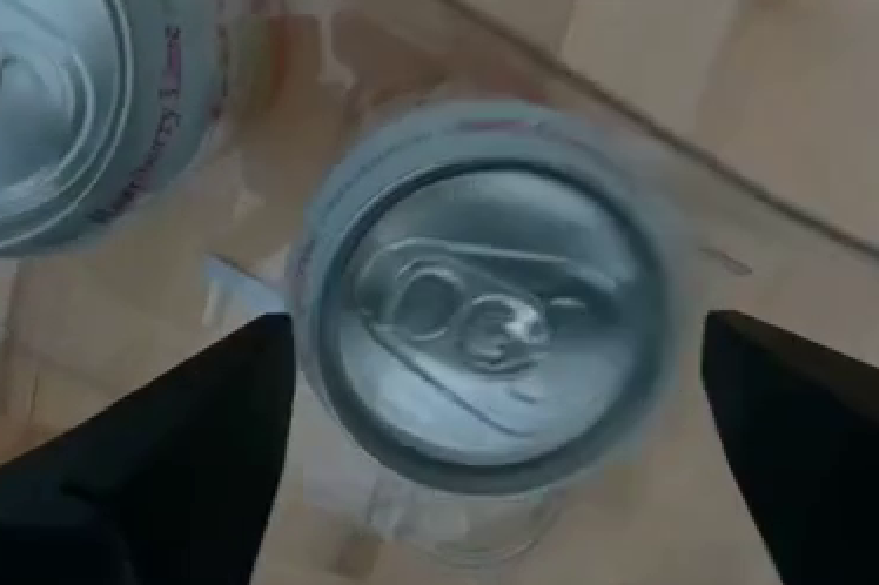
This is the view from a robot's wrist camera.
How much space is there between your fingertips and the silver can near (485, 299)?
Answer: 0.009 meters
